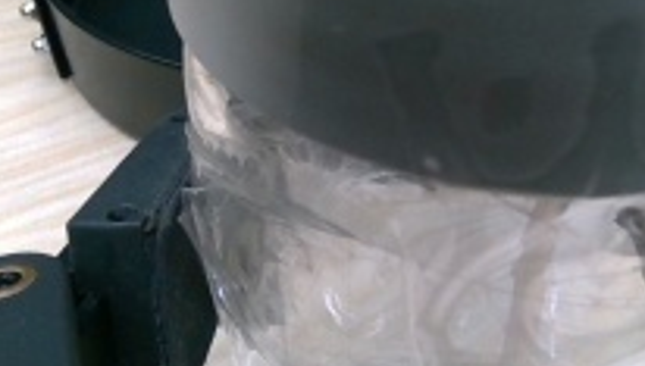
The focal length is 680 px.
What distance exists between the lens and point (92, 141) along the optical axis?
24.4 cm

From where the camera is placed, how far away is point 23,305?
69 millimetres

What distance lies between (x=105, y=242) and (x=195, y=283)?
15 millimetres

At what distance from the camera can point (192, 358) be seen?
0.285 ft

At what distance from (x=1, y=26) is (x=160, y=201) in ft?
0.85

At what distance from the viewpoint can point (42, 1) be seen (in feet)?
0.81

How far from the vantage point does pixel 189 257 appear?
0.283 ft

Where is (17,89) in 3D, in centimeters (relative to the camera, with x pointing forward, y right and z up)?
(26.8, -11.5, 3.6)

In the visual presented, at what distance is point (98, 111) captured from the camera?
0.26 m

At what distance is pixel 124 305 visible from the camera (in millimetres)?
78

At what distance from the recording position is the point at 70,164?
23.7cm

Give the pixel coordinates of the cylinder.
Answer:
(506, 51)

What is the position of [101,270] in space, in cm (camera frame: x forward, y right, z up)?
(7.7, -2.4, -0.9)
